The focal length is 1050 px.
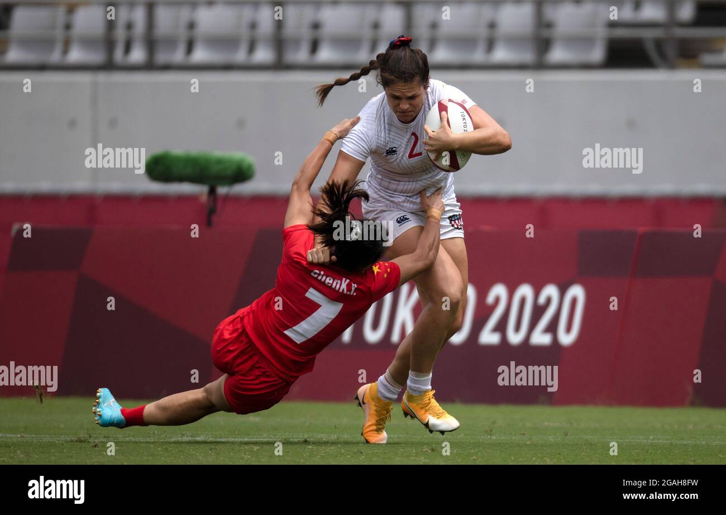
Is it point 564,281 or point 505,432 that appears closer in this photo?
point 505,432

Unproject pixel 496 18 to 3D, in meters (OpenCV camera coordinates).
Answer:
(1.96, -3.50, 15.44)

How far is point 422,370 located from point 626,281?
3.71 meters

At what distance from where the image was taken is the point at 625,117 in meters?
14.6

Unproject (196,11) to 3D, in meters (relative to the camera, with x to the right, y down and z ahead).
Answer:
(-2.50, -3.70, 15.86)

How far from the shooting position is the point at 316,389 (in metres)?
9.82

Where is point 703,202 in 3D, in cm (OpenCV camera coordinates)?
(424, -68, 1313)

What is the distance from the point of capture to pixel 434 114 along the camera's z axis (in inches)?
241

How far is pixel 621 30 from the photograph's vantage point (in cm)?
1459

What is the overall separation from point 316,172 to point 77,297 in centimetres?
444

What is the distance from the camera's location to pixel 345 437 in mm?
6992

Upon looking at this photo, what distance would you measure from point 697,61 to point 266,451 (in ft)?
38.2

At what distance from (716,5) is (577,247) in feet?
27.2

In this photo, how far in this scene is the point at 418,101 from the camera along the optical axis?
599 centimetres

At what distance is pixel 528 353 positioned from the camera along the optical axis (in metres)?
9.59

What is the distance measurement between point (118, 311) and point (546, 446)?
472 centimetres

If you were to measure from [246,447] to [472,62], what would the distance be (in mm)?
9990

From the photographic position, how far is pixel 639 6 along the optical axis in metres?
15.4

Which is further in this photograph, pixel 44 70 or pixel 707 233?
pixel 44 70

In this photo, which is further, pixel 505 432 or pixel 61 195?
pixel 61 195

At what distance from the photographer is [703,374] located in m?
9.50
